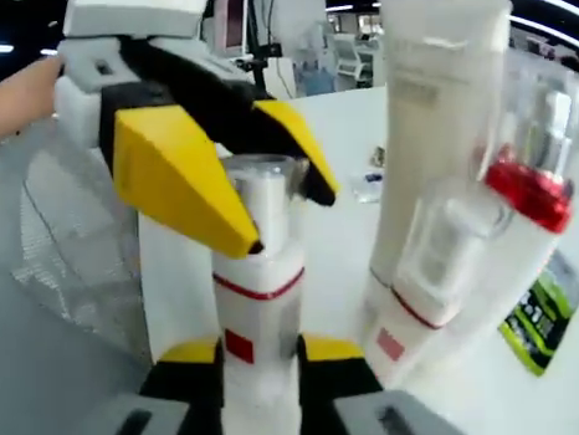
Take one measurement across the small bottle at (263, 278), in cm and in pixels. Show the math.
Physical span ≈ 3.0 cm
Endpoints: (212, 277), (300, 279)
Apparent span = √((300 - 212)² + (279 - 277)²) = 88 px
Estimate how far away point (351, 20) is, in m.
4.052
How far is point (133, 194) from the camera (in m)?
0.068
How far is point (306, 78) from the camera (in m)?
3.317
